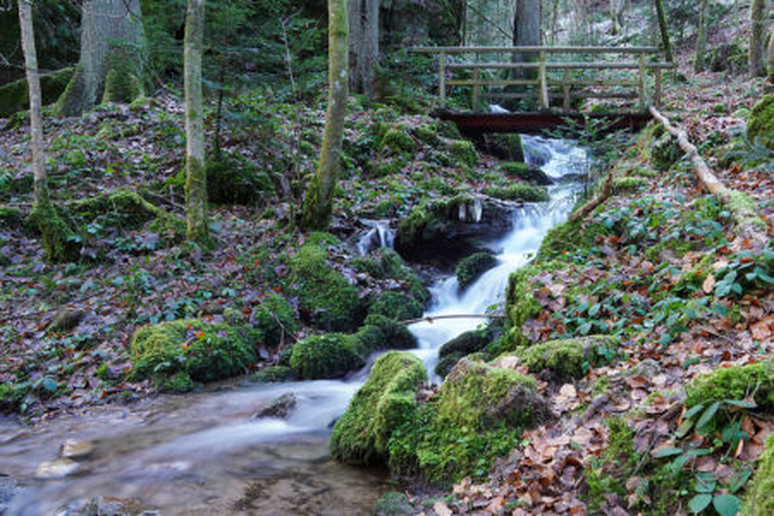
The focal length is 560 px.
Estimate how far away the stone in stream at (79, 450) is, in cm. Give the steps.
Endpoints: (60, 447), (93, 451)
True span ≈ 29.7 cm
Apparent span = √((93 - 60)² + (451 - 447)²) = 33 px
Depth = focal length · true span / apparent span = 560 · 29.7 / 33 = 504.0 cm
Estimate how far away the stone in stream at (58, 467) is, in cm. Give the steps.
Endpoints: (35, 472), (81, 466)
True span ≈ 38.3 cm
Apparent span = √((81 - 35)² + (472 - 466)²) = 46 px
Depth = focal length · true span / apparent span = 560 · 38.3 / 46 = 466.3 cm
